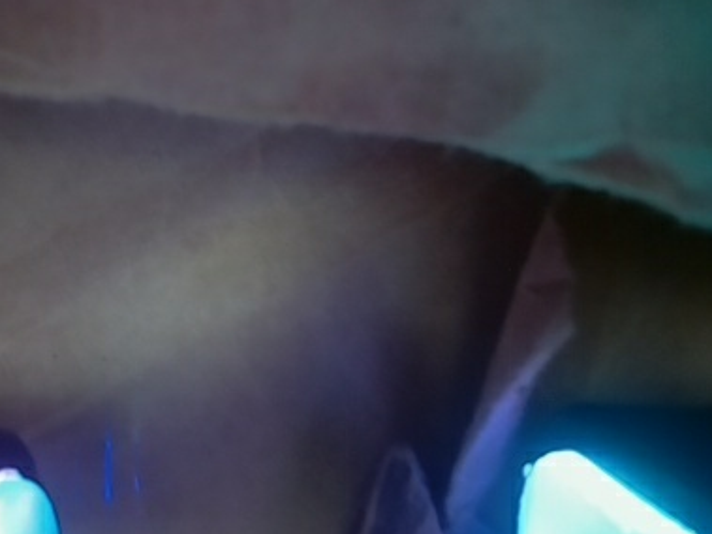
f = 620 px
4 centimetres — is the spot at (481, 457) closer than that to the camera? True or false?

False.

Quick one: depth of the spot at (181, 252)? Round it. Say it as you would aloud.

Eight centimetres.

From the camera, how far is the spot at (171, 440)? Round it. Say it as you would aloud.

Eight centimetres.

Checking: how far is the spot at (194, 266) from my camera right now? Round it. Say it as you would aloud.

Eight centimetres.

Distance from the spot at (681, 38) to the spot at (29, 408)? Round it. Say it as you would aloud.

Ten centimetres.

